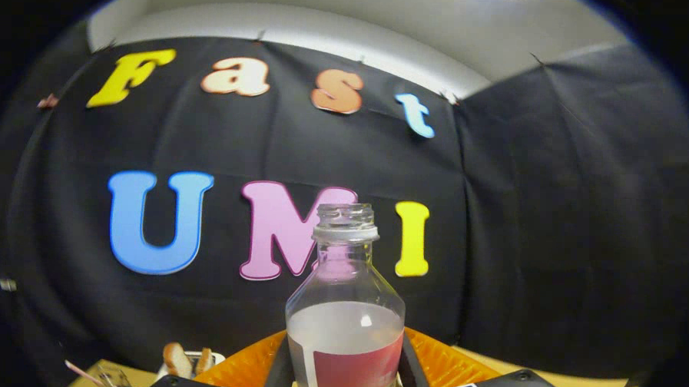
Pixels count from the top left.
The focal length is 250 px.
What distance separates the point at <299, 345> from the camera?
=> about 9.3cm
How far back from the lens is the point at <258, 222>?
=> about 62.7cm
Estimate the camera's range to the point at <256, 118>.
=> about 71.5cm
